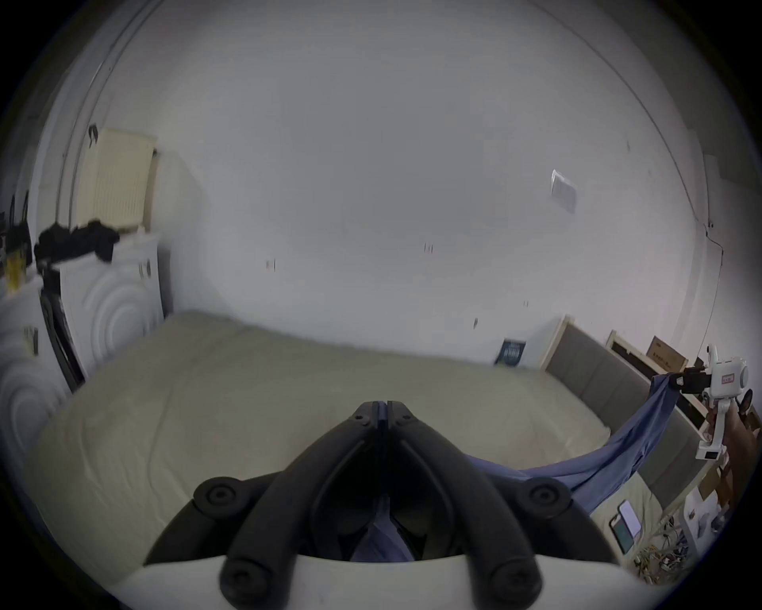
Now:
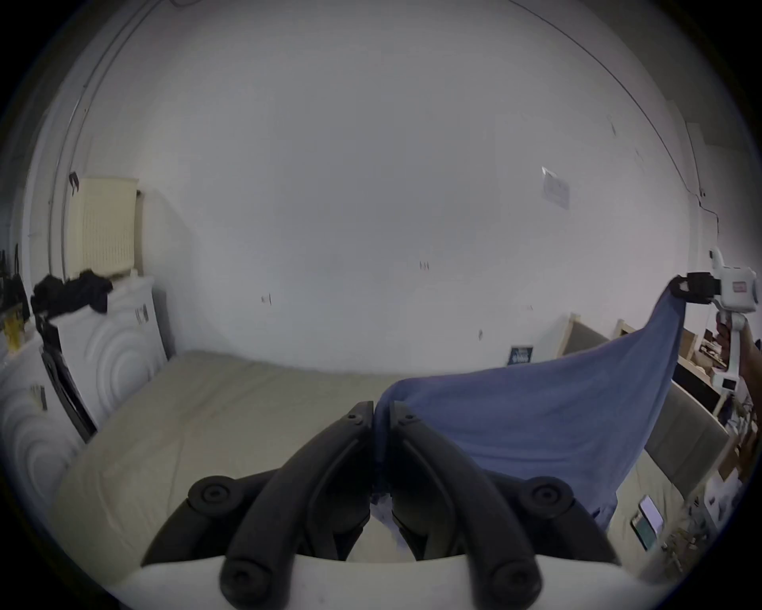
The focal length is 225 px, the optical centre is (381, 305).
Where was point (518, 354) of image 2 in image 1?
[509, 348]
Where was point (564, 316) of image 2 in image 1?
[559, 317]
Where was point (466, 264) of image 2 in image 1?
[468, 253]
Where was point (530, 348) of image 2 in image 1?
[522, 344]
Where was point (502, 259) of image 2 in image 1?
[503, 253]
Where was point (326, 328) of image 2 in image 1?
[326, 299]
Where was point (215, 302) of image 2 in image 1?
[220, 264]
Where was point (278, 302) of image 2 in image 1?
[283, 269]
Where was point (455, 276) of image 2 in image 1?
[457, 263]
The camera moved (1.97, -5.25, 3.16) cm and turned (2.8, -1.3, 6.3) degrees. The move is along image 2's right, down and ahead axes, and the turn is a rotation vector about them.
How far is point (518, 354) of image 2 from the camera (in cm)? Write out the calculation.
Same point in image 1: (509, 348)
Lens distortion: too large to triangulate
Estimated depth ≈ 102.9 cm
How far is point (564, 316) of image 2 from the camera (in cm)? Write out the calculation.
Same point in image 1: (559, 317)
Lens distortion: too large to triangulate
Estimated depth ≈ 99.8 cm
